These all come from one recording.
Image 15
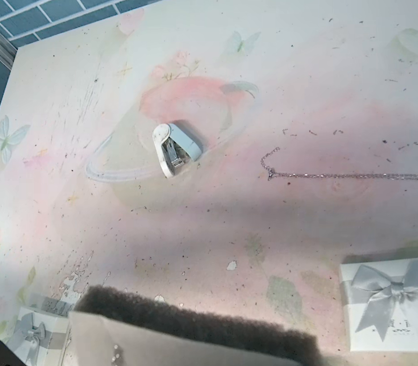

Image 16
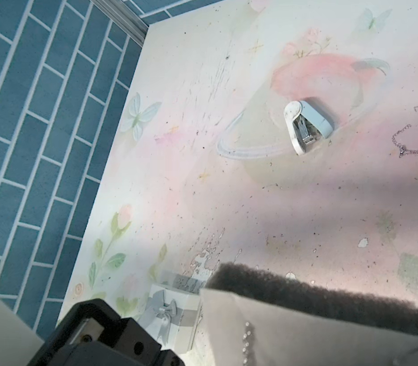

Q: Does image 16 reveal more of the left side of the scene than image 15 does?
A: yes
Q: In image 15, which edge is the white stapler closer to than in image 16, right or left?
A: left
